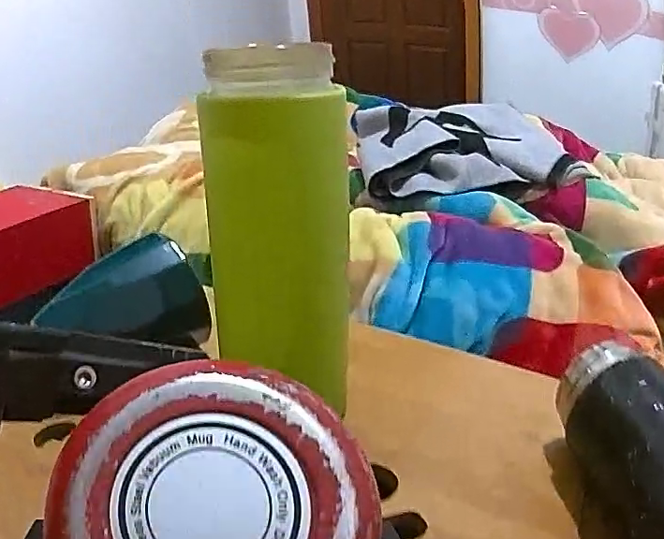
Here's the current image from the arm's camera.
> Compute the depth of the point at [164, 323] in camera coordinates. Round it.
Around 31 cm.
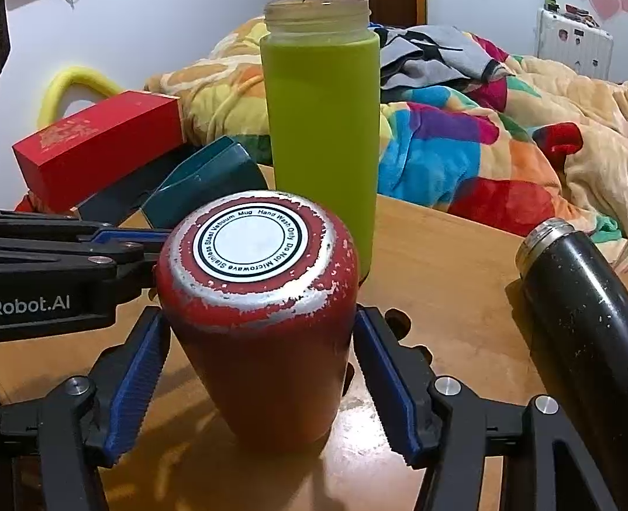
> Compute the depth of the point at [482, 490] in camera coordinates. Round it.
Around 15 cm.
